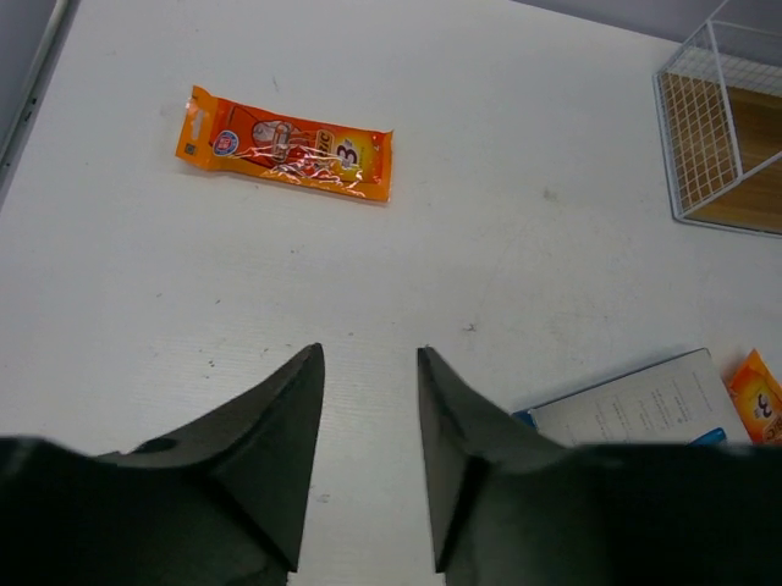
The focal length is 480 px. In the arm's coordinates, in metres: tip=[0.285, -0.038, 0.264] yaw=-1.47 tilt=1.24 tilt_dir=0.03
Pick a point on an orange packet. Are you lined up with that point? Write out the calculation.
Orange packet: pixel (226, 134)
Spot straight below the gripper: (318, 424)
Offset right in the picture ≈ -0.097 m
Offset up in the picture ≈ 0.236 m
Picture right, in the arm's axes = (cos(yaw), sin(yaw)) = (cos(-1.47), sin(-1.47)) = (0.101, -0.995)
Picture up, in the arm's axes = (-sin(yaw), cos(yaw)) = (0.995, 0.101)
Move = offset right × picture right + offset up × picture up = -0.097 × (0.101, -0.995) + 0.236 × (0.995, 0.101) = (0.225, 0.120) m
Goal = tip + move = (0.285, -0.038) + (0.225, 0.120) = (0.510, 0.082) m
Length of the move = √(0.225² + 0.120²) = 0.255 m
Lined up (within 0.02 m)? 0.255 ≥ 0.02, so no
